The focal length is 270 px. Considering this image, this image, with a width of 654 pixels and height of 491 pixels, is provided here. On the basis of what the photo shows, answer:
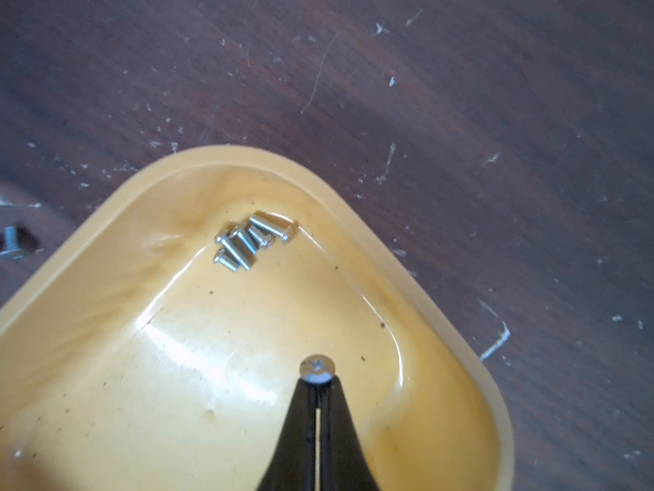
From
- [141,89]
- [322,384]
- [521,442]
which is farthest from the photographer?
[521,442]

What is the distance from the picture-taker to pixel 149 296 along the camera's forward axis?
14.4cm

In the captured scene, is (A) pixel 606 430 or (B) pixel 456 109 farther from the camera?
(A) pixel 606 430

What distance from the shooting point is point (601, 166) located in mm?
160

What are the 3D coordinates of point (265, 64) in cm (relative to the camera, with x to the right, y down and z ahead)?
(-3.2, -8.8, 14.1)

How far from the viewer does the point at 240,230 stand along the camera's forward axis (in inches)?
5.52

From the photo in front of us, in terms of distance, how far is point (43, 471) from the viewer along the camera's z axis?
148 millimetres

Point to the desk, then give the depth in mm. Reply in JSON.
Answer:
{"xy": [471, 106], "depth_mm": 151}

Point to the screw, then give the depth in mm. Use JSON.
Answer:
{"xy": [317, 369], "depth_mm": 94}

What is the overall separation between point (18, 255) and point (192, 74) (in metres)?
0.130

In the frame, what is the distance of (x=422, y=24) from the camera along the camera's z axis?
145mm

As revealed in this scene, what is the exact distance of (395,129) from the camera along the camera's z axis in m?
0.149

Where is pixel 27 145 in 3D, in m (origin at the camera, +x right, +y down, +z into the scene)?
(-0.158, -0.049, 0.134)

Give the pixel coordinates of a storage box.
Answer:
(47, 271)

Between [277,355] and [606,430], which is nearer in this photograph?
[277,355]

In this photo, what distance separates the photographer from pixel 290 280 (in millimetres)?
150

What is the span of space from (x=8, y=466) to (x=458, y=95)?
1.021 feet

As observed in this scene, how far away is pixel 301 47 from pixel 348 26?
0.027 meters

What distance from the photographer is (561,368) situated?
0.168 metres

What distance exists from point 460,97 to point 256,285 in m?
0.144
